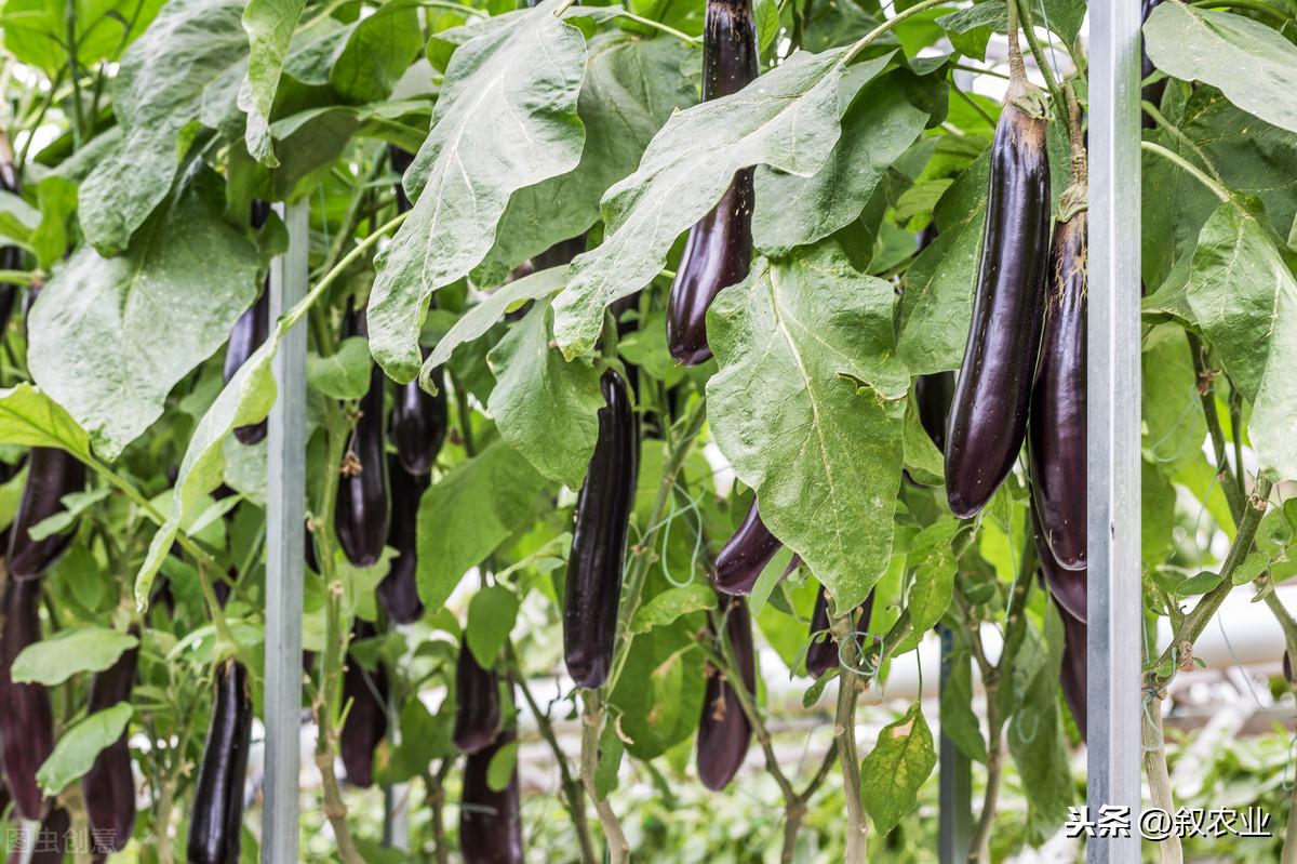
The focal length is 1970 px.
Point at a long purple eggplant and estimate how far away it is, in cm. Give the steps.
Pixel: (1000, 314)
Edges: (973, 513), (1024, 84)
Span in pixels = sqrt((1024 - 973)^2 + (513 - 84)^2) = 432 px
True span ≈ 24.1 cm
Depth = focal length * true span / span in pixels = 1970 * 24.1 / 432 = 109.9 cm
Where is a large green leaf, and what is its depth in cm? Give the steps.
Pixel: (813, 409)
Edges: (787, 261), (847, 606)
Span in pixels = sqrt((847 - 787)^2 + (606 - 261)^2) = 350 px
True span ≈ 19.8 cm
Depth = focal length * true span / span in pixels = 1970 * 19.8 / 350 = 111.4 cm
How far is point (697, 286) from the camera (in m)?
1.199
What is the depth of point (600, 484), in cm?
139.7
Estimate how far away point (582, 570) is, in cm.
139.4
